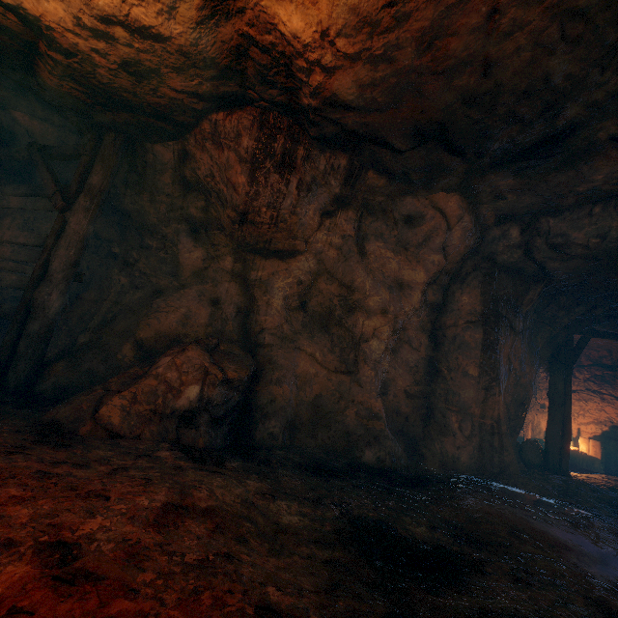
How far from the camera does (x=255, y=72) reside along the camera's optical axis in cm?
401

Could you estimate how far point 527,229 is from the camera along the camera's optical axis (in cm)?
632

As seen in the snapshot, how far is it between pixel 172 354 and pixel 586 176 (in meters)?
6.96

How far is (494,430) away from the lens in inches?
251

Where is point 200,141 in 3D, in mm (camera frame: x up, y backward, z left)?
(2800, -5164, 1815)

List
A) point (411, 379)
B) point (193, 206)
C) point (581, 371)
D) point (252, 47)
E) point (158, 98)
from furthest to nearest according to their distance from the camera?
point (581, 371) → point (411, 379) → point (193, 206) → point (158, 98) → point (252, 47)

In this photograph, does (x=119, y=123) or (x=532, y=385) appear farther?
(x=532, y=385)

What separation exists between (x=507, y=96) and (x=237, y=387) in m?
4.96

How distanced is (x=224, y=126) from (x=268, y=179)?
3.45 ft

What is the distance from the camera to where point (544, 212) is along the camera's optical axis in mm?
6109

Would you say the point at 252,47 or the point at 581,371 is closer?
the point at 252,47

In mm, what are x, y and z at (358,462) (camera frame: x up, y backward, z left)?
(-2393, -4832, -778)

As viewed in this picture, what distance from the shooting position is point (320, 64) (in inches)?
134

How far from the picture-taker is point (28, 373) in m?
4.50

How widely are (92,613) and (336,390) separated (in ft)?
15.4

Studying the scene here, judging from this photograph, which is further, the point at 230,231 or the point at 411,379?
the point at 411,379

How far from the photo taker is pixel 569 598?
215cm

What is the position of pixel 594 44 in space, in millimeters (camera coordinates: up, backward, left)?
(2564, -3000, -2770)

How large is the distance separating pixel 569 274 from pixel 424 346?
347cm

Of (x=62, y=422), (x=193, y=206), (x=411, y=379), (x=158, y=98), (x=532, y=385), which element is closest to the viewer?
(x=62, y=422)

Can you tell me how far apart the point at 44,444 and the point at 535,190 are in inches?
308

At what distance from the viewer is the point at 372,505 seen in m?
3.12

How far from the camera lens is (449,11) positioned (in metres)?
2.76
